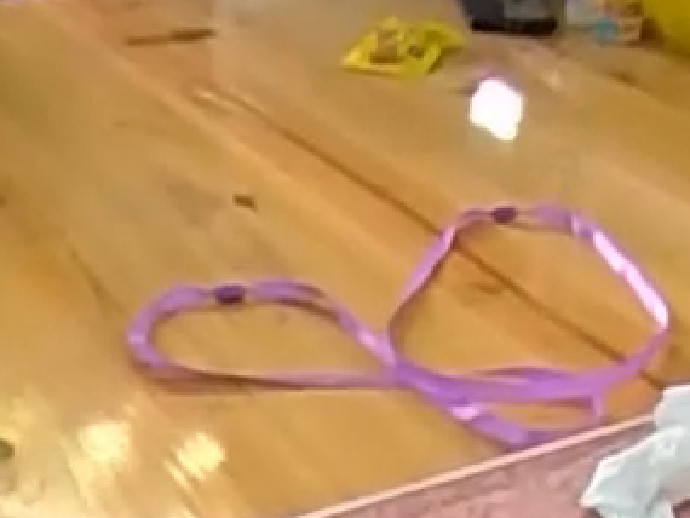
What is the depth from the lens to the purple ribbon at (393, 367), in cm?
80.7
